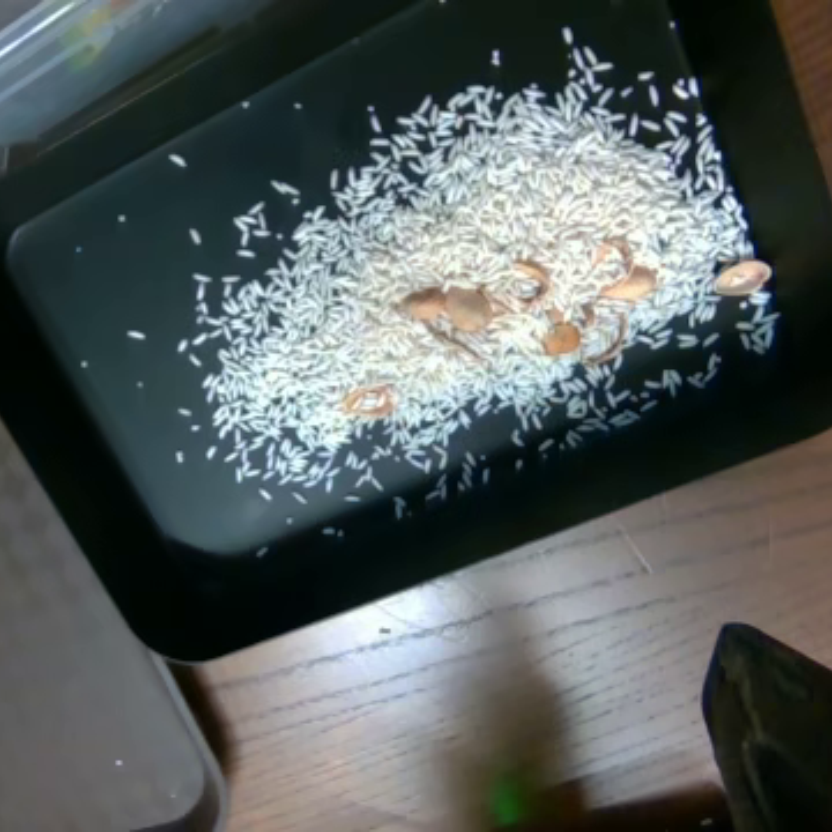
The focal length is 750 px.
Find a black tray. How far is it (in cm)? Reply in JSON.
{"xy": [42, 301], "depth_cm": 28.9}
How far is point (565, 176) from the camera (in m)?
0.25
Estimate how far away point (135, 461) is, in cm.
30.6
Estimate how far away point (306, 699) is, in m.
0.34
